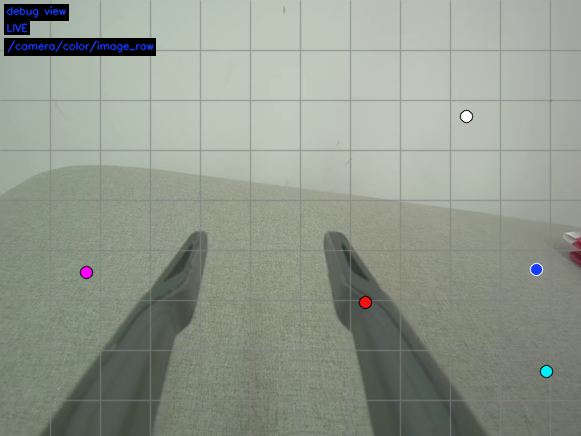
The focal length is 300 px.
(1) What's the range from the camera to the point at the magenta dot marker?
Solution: ~0.216 m
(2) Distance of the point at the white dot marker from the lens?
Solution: ~0.594 m
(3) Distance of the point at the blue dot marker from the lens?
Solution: ~0.355 m
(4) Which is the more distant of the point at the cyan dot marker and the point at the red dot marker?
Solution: The point at the cyan dot marker
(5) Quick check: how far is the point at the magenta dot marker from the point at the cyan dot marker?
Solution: ~0.362 m
